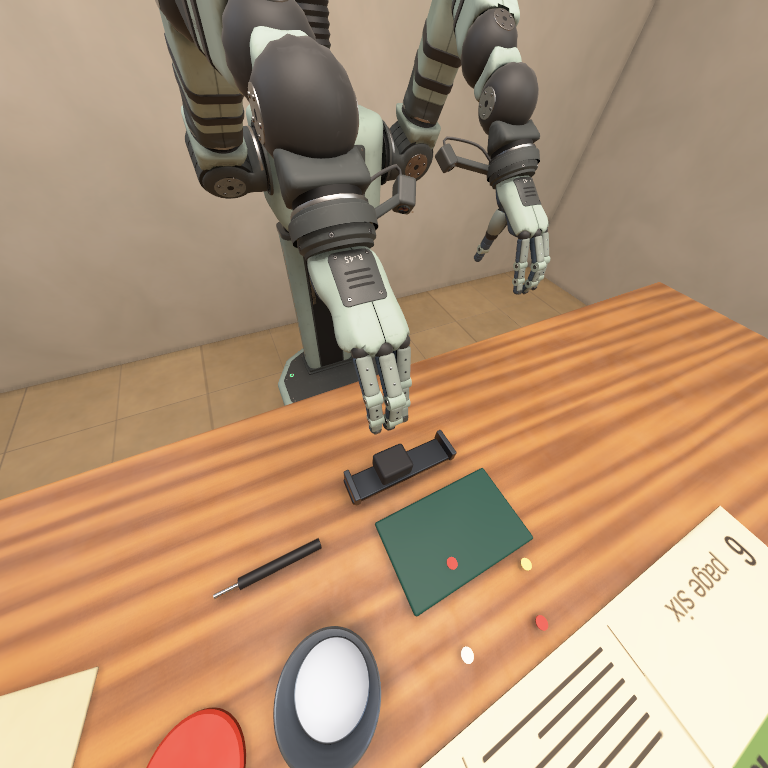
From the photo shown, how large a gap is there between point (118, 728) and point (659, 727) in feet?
2.017

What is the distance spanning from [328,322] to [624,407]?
3.143 ft

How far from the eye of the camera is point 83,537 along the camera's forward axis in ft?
1.389

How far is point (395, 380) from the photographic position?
8.44 inches

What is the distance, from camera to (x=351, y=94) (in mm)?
181

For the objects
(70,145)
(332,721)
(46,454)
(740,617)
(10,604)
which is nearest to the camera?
(332,721)

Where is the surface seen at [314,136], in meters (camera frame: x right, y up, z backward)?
(-0.043, 0.154, -0.177)

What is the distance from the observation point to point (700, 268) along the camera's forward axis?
64.02 inches

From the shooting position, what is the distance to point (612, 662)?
368 millimetres

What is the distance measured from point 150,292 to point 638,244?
112.46 inches

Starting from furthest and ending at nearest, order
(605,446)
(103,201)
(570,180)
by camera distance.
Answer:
(570,180), (103,201), (605,446)

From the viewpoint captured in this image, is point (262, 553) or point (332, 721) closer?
point (332, 721)

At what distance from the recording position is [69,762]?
0.965 feet

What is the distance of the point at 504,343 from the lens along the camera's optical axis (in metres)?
0.761

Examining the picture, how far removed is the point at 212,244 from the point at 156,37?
0.640m

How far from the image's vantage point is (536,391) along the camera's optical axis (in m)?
0.660

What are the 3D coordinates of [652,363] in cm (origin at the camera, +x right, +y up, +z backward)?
(70.3, 5.4, -74.7)

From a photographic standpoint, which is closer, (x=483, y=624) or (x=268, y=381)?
(x=483, y=624)

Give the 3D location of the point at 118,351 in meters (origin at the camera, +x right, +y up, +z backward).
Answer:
(-1.419, 0.174, -1.524)

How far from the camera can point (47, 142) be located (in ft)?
3.117

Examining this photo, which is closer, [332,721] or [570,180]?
[332,721]

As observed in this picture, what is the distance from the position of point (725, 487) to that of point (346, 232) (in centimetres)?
80.9

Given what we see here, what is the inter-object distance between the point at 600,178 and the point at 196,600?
2.834m
